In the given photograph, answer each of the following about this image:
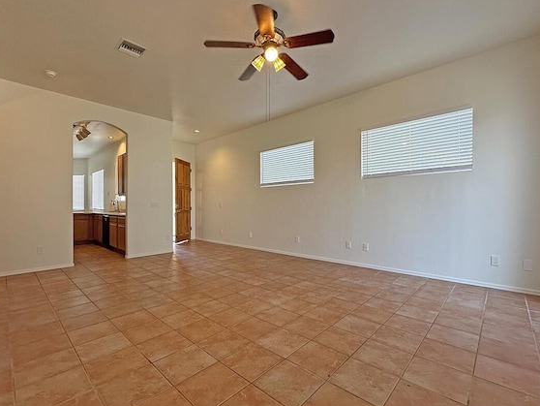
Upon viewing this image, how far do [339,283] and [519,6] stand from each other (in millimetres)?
3436

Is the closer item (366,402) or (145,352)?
(366,402)

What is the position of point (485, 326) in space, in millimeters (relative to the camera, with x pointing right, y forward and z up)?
(1902, 2221, -1091)

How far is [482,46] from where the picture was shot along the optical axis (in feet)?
10.5

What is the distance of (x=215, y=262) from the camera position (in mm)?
4812

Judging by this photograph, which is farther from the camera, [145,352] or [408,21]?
[408,21]

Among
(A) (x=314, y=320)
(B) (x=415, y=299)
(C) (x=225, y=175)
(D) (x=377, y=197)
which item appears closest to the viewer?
(A) (x=314, y=320)

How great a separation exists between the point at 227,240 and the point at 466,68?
5.86 metres

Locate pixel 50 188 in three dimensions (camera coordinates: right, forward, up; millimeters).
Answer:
(-3661, 4279, 230)

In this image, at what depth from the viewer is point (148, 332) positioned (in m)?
2.07

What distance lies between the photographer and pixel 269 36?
7.97ft

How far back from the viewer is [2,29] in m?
2.77

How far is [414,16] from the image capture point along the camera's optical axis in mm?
2652

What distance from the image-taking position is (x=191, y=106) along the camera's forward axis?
495cm

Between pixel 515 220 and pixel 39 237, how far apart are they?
680cm

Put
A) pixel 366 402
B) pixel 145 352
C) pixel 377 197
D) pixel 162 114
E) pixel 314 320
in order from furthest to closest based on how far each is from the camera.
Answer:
pixel 162 114, pixel 377 197, pixel 314 320, pixel 145 352, pixel 366 402

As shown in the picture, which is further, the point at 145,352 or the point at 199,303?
the point at 199,303

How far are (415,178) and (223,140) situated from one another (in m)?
5.00

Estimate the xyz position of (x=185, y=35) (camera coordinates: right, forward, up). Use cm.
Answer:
(-93, 290, 183)

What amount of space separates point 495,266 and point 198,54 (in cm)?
456

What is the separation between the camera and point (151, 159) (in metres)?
5.49

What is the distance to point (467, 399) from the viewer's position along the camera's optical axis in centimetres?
136

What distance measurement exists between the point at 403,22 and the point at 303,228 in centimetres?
354
